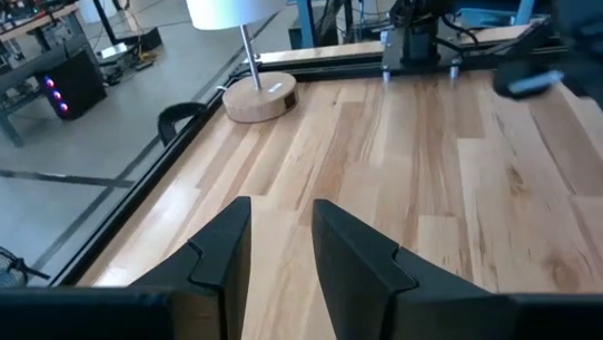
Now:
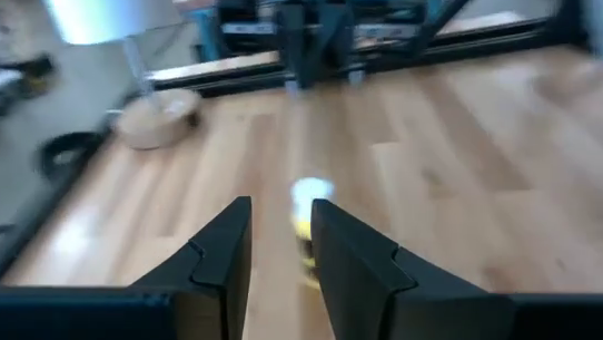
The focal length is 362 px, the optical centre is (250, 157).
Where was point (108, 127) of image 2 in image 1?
[217, 102]
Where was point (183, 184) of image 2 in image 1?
[277, 156]
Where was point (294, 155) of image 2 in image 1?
[380, 141]
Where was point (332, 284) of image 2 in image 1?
on the gripper
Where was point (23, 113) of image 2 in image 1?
[132, 82]
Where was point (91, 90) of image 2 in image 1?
[191, 66]
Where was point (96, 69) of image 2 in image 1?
[196, 46]
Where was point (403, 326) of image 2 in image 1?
on the gripper
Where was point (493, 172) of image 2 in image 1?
[584, 177]
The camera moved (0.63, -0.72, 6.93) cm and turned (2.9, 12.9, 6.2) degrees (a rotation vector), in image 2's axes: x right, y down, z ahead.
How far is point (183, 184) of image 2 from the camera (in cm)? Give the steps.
In image 1: (277, 156)
Lens distortion: small
Corrected for the turn = (277, 156) rotated by (-2.9, -12.9, -6.2) degrees = (196, 176)
Shift in x = 196 - 183 = 13 px
Pixels from centre = 196 - 250 = -54 px
Depth = (focal length * move right - pixels from centre * move ahead) / shift = (362 * 0.63 - (-54) * 6.93) / 13 = (228.06 - (-374.22)) / 13 = 602.28 / 13 = 46.3 cm
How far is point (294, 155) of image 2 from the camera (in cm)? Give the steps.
In image 1: (380, 141)
Lens distortion: small
Corrected for the turn = (380, 141) rotated by (-2.9, -12.9, -6.2) degrees = (292, 151)
Shift in y = 151 - 155 = -4 px, too small to triangulate
Depth by eye ≈ 45.9 cm
